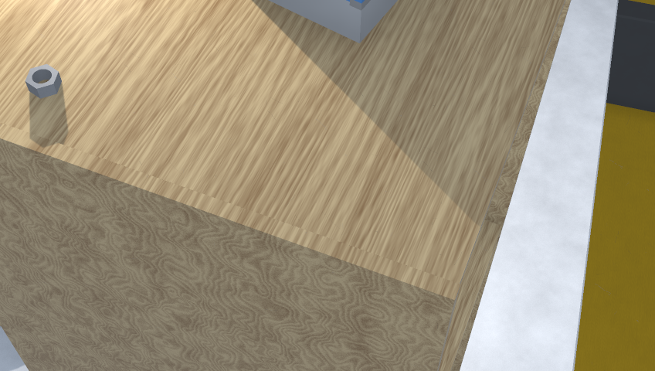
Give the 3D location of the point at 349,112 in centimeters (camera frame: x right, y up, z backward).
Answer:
(1.0, 3.2, -39.6)

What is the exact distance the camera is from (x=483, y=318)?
37.47 inches

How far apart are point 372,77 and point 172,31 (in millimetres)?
97

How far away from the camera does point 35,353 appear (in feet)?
2.006

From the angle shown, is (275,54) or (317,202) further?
(275,54)

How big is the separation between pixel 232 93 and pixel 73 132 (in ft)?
0.231

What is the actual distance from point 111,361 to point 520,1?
1.065ft

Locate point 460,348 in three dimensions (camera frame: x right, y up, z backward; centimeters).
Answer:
(12.7, -15.5, -86.3)

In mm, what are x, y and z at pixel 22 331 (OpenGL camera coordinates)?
(-196, -94, -584)

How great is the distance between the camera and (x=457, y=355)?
0.877 metres

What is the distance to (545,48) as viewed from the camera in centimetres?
41.9

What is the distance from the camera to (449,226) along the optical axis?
362 mm

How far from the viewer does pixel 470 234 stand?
0.360 meters

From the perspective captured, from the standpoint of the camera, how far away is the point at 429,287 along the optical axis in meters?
0.345

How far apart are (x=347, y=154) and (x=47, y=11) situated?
0.543ft

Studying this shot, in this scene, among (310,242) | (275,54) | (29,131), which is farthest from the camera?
(275,54)

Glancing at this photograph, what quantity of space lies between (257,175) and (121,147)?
2.36 inches

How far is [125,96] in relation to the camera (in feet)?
1.314

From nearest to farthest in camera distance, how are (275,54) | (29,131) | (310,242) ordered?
(310,242), (29,131), (275,54)

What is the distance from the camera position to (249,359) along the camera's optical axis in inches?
18.48

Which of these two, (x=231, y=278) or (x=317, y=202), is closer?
(x=317, y=202)

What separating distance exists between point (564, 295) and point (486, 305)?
8.6 cm

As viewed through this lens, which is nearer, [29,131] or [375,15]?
[29,131]
